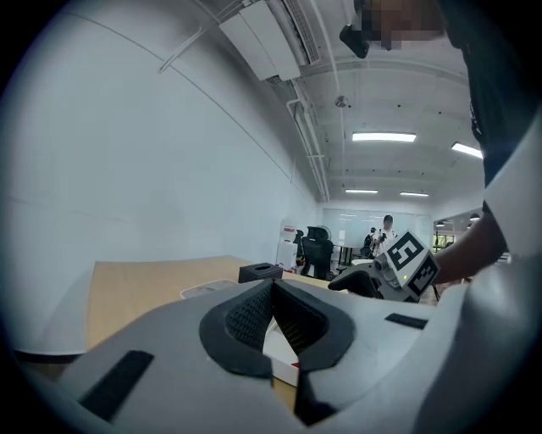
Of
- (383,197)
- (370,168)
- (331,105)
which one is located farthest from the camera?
(383,197)

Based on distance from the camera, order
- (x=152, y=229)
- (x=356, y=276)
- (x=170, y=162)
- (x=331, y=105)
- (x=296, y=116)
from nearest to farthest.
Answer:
(x=356, y=276) → (x=152, y=229) → (x=170, y=162) → (x=296, y=116) → (x=331, y=105)

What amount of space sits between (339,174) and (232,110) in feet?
14.62

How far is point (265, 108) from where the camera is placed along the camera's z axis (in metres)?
1.57

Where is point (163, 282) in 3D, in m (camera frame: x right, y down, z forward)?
(-0.459, 0.282, 0.411)

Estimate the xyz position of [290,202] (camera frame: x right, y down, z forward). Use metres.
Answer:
(0.367, -0.292, 2.555)

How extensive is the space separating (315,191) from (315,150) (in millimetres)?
2708

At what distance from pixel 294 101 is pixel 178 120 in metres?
1.46

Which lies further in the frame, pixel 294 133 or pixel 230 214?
pixel 294 133

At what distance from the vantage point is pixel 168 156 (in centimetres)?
65.1

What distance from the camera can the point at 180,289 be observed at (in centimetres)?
41.0

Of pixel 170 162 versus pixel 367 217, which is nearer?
pixel 170 162

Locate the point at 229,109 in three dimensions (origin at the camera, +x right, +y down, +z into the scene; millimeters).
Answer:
(-429, -1072, 1026)

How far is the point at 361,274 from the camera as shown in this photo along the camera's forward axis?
21.0 cm

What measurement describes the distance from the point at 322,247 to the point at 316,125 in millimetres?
2224

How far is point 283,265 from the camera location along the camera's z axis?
1846mm

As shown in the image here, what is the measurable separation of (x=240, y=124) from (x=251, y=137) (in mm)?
209

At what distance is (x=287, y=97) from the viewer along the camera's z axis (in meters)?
1.69

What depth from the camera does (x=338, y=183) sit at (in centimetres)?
486.2

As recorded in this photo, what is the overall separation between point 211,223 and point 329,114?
3014 millimetres

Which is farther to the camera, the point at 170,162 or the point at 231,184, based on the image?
the point at 231,184

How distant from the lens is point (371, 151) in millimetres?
2903

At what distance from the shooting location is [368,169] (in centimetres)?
381.3
